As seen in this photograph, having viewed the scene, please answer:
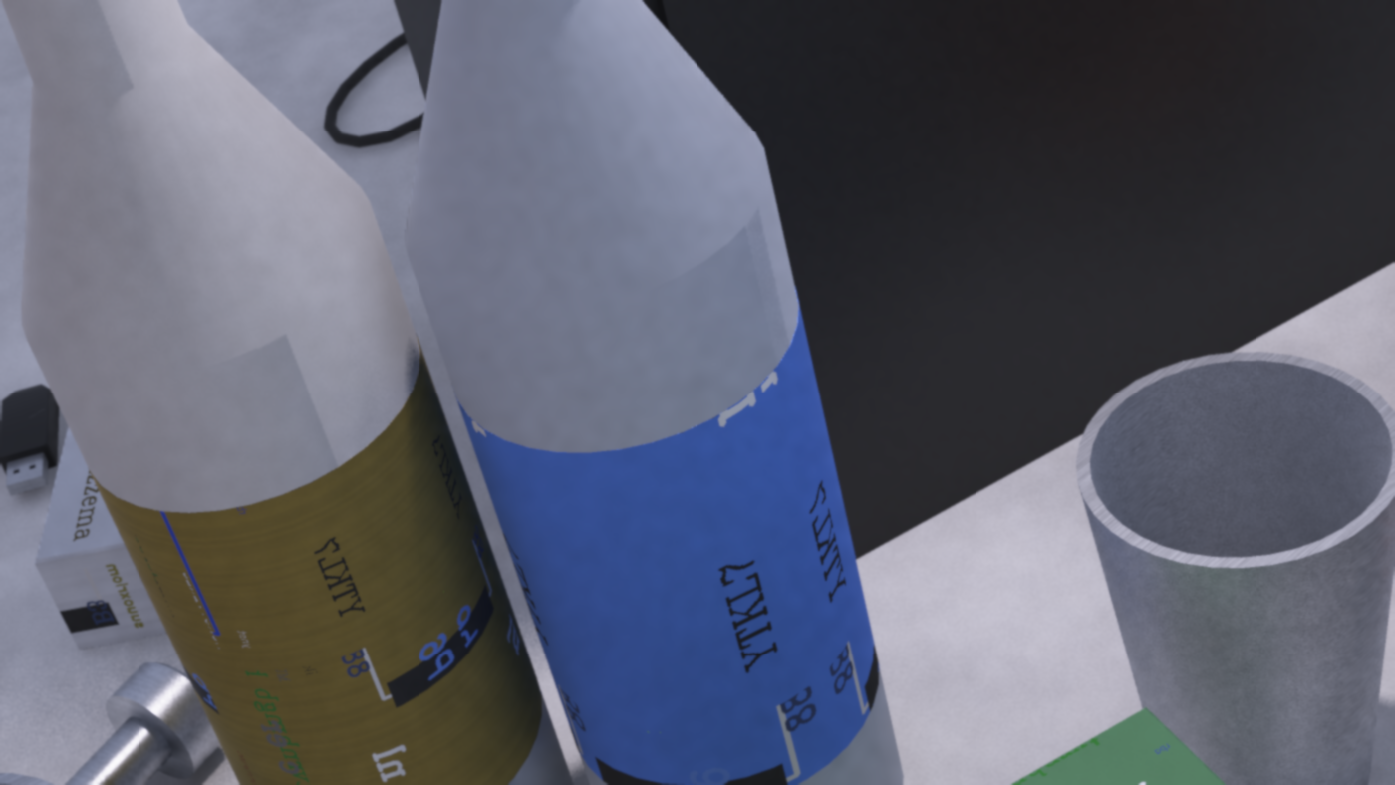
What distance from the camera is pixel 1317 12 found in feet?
2.137

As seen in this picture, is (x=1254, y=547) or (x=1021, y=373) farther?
(x=1021, y=373)

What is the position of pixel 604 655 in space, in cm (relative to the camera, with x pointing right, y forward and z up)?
(-2.0, 52.8, -5.8)

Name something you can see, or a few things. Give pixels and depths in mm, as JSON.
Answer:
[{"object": "plug", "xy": [29, 437], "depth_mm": 773}]

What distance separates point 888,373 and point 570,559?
15.5 centimetres

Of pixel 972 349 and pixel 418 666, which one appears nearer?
pixel 418 666

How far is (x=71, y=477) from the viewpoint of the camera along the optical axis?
2.321ft

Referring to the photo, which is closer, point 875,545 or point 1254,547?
point 1254,547

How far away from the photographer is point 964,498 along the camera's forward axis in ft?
2.217

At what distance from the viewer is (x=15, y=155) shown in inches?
36.92

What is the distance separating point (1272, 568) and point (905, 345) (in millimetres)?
164

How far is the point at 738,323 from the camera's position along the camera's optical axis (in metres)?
0.481

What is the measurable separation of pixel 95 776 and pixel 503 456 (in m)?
0.194

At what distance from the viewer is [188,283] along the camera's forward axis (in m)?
0.469

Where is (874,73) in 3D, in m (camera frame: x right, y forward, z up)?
(0.043, 0.587, 0.078)

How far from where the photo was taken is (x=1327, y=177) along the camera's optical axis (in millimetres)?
685

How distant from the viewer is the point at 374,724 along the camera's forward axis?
0.539m

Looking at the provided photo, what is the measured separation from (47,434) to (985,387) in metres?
0.310
